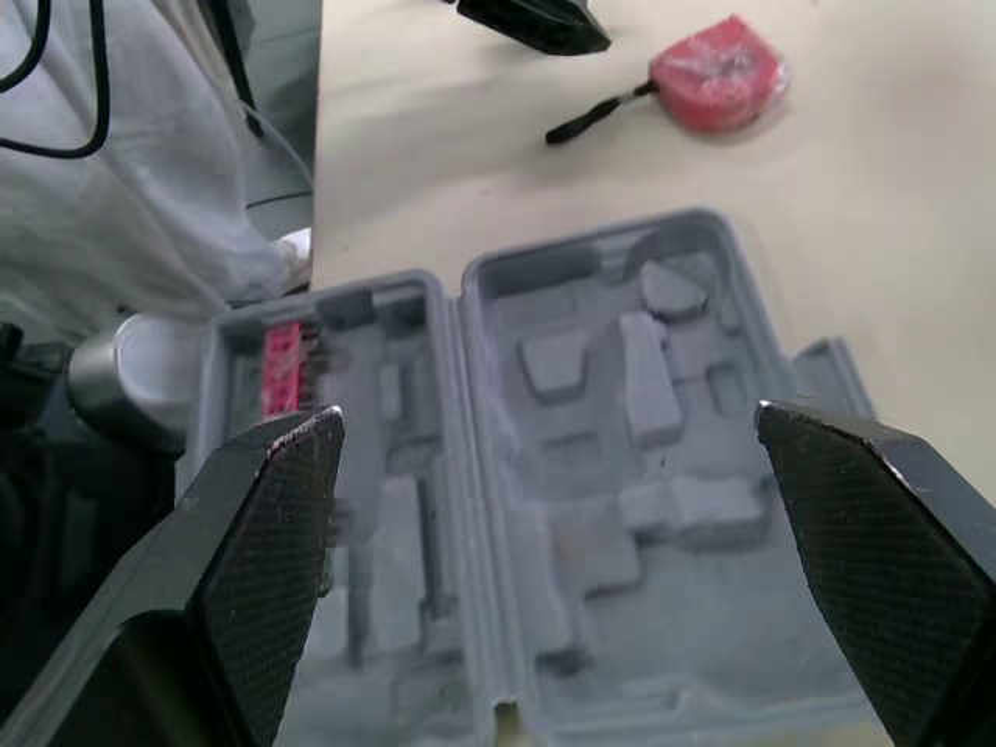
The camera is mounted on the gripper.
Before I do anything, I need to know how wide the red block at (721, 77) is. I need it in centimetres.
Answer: approx. 5.7 cm
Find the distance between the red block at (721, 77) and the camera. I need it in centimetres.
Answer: approx. 29.7 cm
